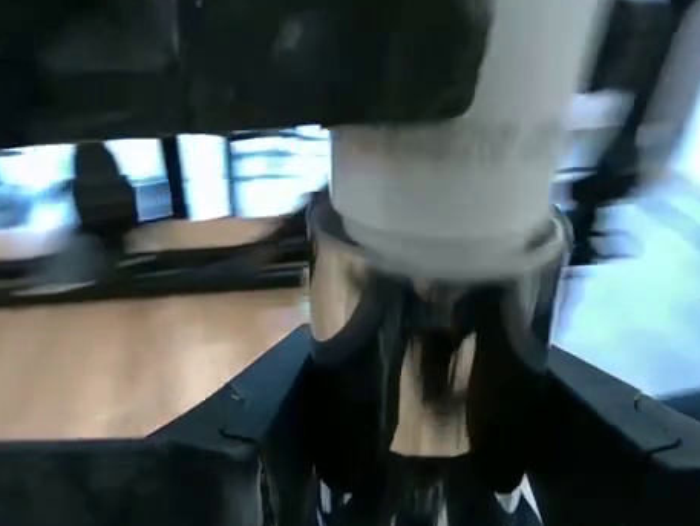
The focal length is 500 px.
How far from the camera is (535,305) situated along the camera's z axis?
72mm

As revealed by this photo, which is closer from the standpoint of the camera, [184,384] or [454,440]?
[454,440]

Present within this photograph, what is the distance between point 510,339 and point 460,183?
0.081 ft

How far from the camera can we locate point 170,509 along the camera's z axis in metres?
0.04

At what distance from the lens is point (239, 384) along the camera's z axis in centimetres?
7.7

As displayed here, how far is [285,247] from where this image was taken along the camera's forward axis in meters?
0.65

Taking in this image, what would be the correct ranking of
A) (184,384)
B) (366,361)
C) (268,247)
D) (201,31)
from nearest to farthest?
(201,31) < (366,361) < (184,384) < (268,247)

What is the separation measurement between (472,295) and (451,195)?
1.4cm

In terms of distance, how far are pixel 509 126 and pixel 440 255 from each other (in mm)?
19

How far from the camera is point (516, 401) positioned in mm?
78

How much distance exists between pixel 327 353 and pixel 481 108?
44 millimetres

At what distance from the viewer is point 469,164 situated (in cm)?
6.4

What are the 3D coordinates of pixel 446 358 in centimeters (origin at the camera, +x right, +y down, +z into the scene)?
(1.4, 1.4, 7.2)

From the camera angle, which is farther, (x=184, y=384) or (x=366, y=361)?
(x=184, y=384)

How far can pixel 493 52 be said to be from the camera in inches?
2.25

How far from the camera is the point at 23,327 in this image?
1.770 feet

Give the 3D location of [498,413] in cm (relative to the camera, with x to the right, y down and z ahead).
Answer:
(2.4, 2.4, 7.8)
